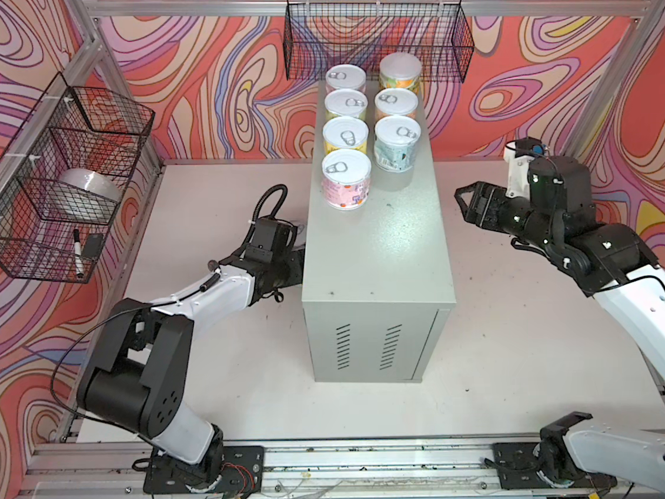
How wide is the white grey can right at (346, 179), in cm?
7.3
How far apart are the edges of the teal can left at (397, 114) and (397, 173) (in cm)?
10.2
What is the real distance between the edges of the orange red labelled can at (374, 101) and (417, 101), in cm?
7.6
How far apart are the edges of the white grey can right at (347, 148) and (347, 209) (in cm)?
9.6
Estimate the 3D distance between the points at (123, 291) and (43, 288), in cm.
18.1
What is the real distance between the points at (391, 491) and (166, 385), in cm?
49.2
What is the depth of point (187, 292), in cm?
55.3
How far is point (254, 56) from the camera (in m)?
1.032
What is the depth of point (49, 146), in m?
0.775
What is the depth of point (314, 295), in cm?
58.4
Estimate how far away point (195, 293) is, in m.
0.544
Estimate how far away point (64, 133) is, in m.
0.754
